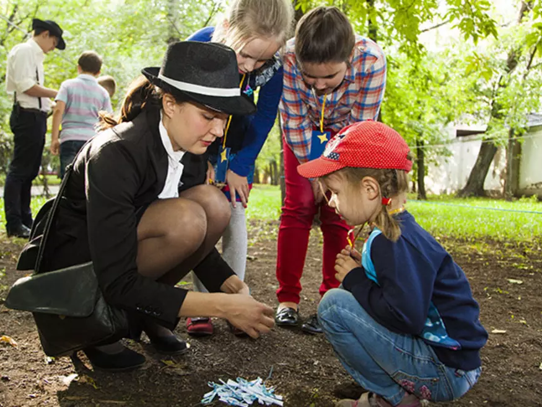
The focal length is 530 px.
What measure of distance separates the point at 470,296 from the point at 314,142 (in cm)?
133

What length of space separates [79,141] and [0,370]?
3.60 meters

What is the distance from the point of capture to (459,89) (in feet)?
57.9

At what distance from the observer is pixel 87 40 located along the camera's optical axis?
56.3ft

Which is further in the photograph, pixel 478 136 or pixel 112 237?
pixel 478 136

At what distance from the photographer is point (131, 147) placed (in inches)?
72.7

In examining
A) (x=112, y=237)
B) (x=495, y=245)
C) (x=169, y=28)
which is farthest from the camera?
(x=169, y=28)

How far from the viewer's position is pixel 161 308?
175 cm

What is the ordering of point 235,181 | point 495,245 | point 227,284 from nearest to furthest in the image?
point 227,284, point 235,181, point 495,245

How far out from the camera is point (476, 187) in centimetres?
2002

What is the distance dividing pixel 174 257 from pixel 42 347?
0.66m

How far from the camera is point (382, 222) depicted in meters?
1.78

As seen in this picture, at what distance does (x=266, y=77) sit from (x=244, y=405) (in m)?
1.53

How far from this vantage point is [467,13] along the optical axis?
16.6 ft

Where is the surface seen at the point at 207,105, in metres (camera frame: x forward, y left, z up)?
(1.80, 0.22, 0.33)

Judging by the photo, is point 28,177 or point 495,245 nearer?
point 28,177

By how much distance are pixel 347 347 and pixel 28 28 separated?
69.4 feet

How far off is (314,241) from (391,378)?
451 cm

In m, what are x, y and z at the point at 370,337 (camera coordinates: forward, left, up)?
(1.79, -0.33, -0.44)

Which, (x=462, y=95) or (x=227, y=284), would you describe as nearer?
(x=227, y=284)

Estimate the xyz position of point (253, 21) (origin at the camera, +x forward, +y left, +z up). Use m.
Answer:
(2.29, 0.08, 0.78)

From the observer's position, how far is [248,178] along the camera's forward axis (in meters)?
2.97

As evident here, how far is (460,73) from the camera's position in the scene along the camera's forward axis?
17837mm
